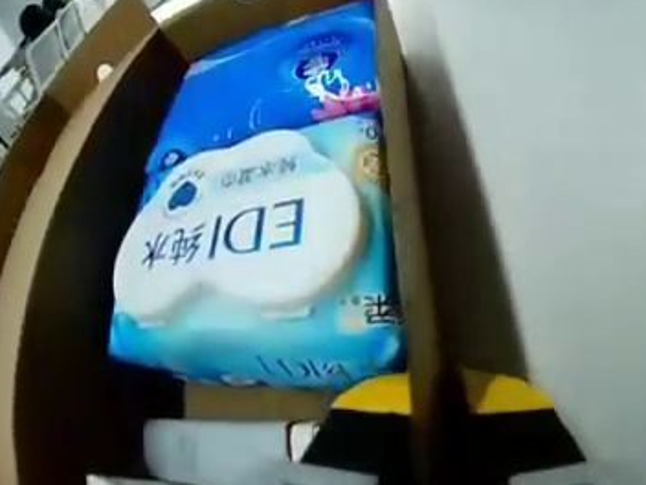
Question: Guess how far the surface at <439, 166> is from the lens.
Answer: The surface at <439, 166> sits about 187 mm away.

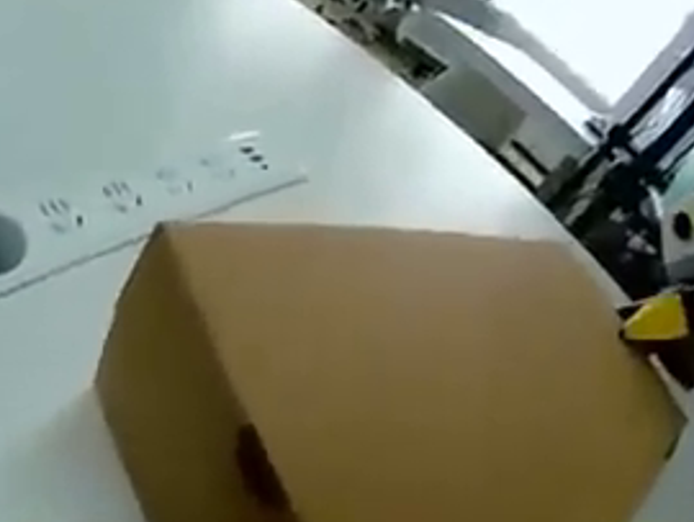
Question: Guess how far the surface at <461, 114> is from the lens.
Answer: The surface at <461, 114> sits about 2596 mm away.

